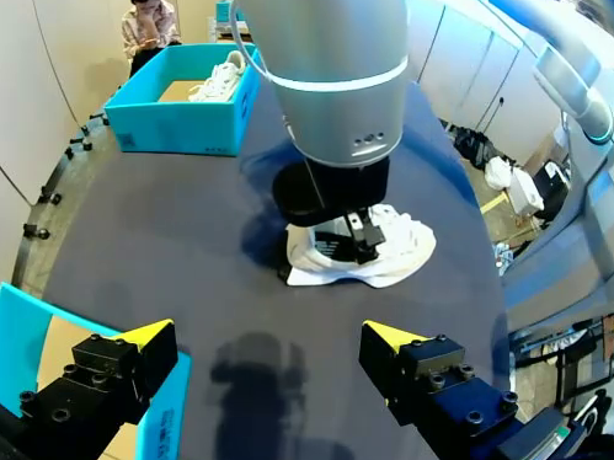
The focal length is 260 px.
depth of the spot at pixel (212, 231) Its depth is about 436 millimeters.
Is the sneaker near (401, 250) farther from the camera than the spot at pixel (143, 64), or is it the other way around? The spot at pixel (143, 64) is further away.
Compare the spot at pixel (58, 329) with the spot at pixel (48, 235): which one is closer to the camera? the spot at pixel (58, 329)
